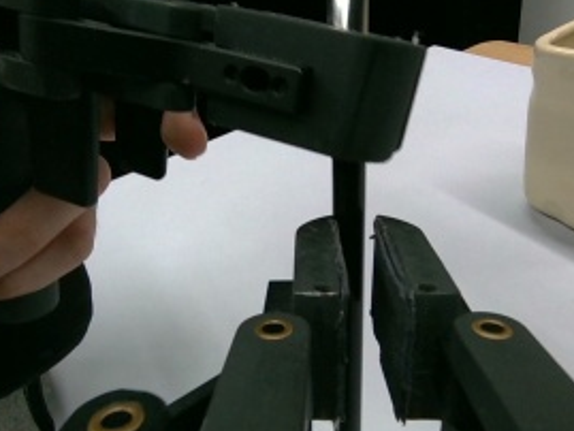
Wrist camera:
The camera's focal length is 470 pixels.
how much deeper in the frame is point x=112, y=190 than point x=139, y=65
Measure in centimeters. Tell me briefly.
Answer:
36.6 centimetres farther.
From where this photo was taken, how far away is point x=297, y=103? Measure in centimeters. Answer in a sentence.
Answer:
That's 8.7 centimetres.
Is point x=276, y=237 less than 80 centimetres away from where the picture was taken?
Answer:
yes
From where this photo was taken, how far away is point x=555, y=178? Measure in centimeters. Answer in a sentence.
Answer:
It's about 25.6 centimetres away.
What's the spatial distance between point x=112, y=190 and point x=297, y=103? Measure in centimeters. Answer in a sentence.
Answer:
That's roughly 41.1 centimetres.
